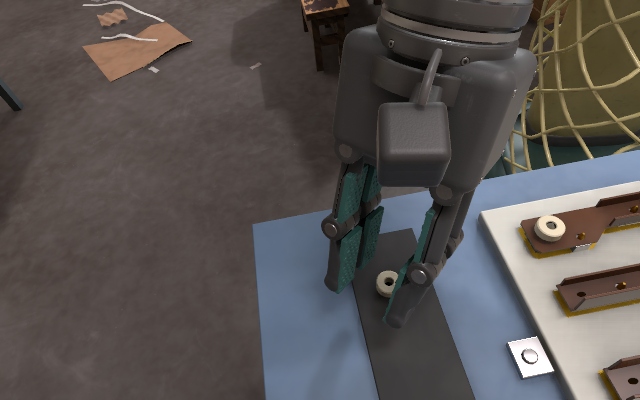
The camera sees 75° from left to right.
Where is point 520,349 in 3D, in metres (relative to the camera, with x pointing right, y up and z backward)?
(0.134, -0.100, -0.278)

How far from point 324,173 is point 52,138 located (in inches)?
46.43

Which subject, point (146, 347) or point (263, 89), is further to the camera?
point (263, 89)

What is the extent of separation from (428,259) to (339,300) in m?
0.112

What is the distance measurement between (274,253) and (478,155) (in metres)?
0.210

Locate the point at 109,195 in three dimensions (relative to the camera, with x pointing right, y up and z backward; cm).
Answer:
(-76.4, 1.6, -150.5)

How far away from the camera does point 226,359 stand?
3.607ft

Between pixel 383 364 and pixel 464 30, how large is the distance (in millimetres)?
215

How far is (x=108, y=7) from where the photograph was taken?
2429mm

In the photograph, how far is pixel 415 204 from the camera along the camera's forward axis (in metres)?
0.365

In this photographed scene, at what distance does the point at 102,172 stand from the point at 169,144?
267mm

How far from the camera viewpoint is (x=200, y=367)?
3.587ft

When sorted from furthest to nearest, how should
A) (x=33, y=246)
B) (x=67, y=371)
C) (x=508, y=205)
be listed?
(x=33, y=246) > (x=67, y=371) > (x=508, y=205)

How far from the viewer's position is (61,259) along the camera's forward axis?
1.352 metres

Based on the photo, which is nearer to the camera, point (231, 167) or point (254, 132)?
point (231, 167)

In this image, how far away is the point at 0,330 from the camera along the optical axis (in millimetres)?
1216

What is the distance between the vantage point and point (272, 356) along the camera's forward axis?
0.971ft

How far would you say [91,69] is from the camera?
2.036m

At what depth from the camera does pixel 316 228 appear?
0.360 metres

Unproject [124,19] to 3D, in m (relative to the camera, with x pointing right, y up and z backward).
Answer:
(-1.083, 1.000, -2.299)

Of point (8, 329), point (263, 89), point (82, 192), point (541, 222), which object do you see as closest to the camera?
point (541, 222)

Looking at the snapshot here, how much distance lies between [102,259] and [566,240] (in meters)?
1.366

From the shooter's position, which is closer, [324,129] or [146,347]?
[146,347]
